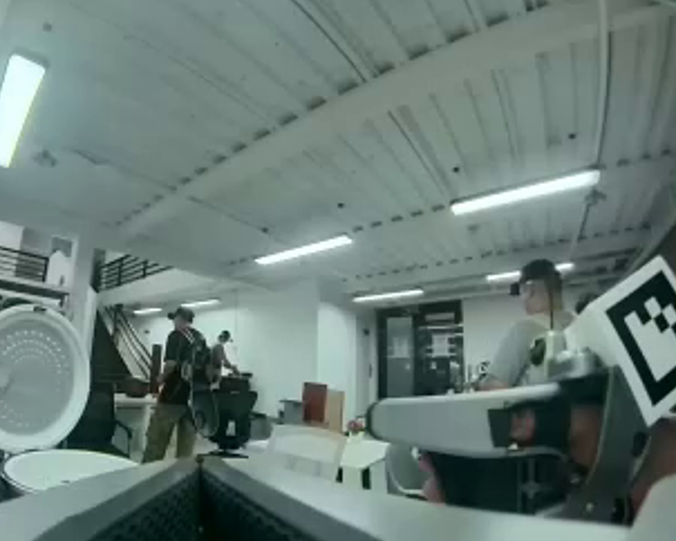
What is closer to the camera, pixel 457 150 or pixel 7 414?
pixel 7 414

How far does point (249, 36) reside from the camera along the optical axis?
164.1 cm

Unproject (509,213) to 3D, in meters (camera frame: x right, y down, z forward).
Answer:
(1.994, -0.652, 4.072)

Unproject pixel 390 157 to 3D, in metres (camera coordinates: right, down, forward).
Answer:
(0.469, -0.941, 2.955)

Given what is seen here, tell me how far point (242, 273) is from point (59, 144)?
142.88 inches

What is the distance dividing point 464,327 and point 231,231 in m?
4.456

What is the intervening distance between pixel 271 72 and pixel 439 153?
159.7 cm

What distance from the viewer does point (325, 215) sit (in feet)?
12.918

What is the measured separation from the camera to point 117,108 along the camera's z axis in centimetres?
186.1

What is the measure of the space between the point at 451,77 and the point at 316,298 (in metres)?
4.217

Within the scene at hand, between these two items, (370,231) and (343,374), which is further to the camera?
(343,374)

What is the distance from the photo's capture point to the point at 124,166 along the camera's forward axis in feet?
8.183

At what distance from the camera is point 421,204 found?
3828mm

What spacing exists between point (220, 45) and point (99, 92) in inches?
34.23

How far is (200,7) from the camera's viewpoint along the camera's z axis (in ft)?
4.571

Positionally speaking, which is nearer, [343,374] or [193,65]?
[193,65]

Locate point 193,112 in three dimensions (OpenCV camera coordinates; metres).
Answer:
(-0.921, -1.132, 2.103)

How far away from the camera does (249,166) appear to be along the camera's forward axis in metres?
2.590

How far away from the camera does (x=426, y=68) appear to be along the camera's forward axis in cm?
195.1

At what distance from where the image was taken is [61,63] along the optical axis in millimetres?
1371

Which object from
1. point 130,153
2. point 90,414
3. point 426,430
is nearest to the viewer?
point 426,430

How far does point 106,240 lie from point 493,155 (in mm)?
4177

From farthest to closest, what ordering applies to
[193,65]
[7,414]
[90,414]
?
[90,414] > [193,65] > [7,414]
